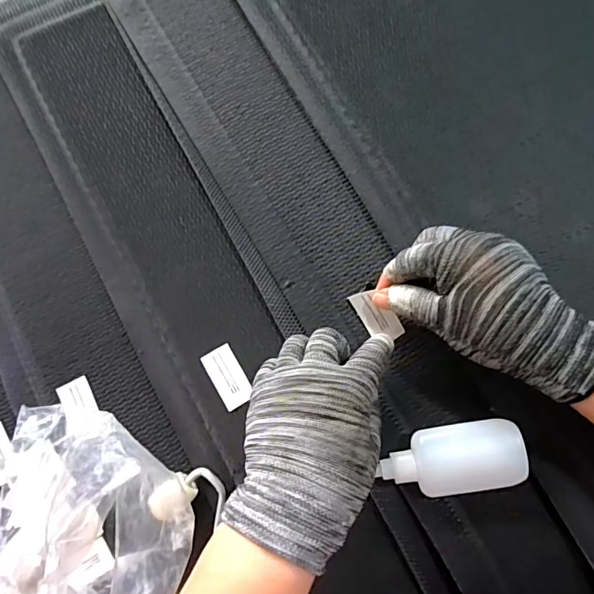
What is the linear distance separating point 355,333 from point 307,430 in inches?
4.82

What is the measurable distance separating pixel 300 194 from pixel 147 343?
0.182 meters

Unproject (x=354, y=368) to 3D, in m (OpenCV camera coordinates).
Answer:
(0.036, 0.045, 0.285)

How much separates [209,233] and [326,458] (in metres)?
0.228

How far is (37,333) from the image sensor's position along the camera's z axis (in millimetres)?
397

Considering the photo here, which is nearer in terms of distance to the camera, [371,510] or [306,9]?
[371,510]

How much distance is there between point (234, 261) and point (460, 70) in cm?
25.3

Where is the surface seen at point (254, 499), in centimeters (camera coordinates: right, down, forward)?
(-2.4, 11.5, 25.7)

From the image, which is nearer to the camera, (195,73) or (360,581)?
(360,581)

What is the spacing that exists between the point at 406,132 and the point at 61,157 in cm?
31.1

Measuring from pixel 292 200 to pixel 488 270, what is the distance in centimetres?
17.8

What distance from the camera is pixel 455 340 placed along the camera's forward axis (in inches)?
11.61

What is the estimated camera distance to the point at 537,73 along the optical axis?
387mm

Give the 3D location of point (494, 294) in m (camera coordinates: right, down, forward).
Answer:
(0.119, -0.002, 0.273)

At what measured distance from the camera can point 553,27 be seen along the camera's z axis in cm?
39.6

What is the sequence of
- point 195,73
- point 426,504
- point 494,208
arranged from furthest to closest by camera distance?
point 195,73 > point 494,208 > point 426,504

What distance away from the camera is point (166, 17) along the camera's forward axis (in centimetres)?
42.0

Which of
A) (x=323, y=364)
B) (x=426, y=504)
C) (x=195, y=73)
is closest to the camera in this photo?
(x=323, y=364)

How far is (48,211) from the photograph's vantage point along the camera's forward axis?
41.3 centimetres

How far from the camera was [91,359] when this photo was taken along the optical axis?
1.287 feet

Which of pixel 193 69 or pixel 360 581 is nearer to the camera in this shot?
pixel 360 581

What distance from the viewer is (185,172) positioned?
41.0 centimetres

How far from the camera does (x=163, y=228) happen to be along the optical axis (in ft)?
1.317
